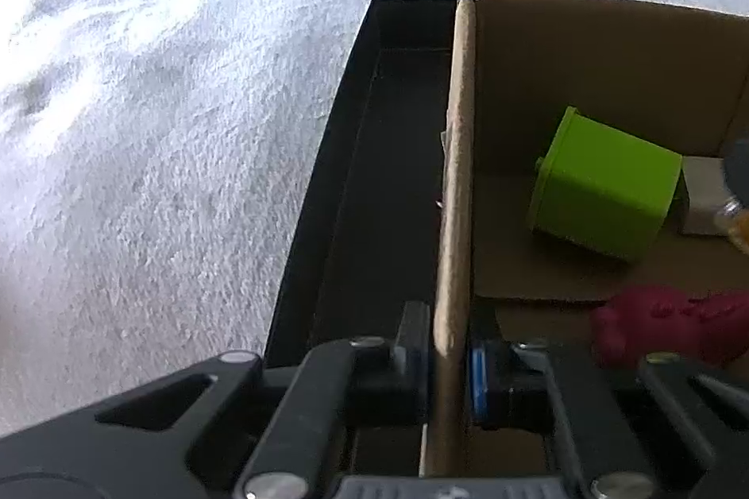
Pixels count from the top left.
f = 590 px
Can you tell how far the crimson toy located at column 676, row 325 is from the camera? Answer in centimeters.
16.6cm
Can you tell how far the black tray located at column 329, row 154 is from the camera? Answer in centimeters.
24.2cm
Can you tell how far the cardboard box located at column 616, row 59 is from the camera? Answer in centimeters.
20.6cm
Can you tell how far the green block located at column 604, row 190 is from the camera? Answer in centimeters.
18.8cm
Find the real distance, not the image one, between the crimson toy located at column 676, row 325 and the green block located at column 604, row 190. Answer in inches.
2.0in
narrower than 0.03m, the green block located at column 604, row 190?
no
